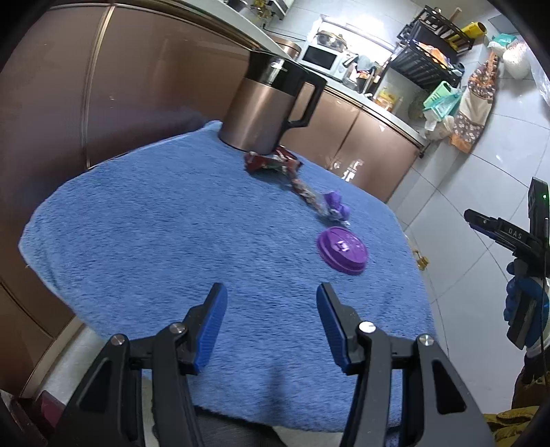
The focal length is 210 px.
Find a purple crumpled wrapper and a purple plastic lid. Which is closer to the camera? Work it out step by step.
Purple crumpled wrapper: at (335, 205), depth ≈ 33.3 cm
Purple plastic lid: at (343, 250), depth ≈ 27.7 cm
Depths: 27.7 < 33.3
Answer: purple plastic lid
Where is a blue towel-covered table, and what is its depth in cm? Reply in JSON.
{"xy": [155, 224], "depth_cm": 20.9}
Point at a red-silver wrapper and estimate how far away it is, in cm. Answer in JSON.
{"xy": [270, 162], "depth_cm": 37.2}
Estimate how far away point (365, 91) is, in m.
1.253
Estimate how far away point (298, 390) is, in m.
0.138
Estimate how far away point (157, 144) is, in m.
0.340
